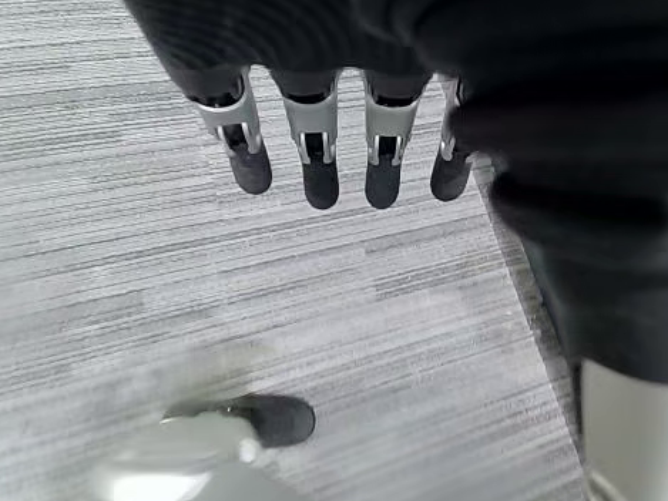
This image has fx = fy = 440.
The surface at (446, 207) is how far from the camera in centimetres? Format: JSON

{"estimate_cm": 62.0}

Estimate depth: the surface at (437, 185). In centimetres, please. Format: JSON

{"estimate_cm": 18.5}

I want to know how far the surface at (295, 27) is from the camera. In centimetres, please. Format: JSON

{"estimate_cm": 7.5}

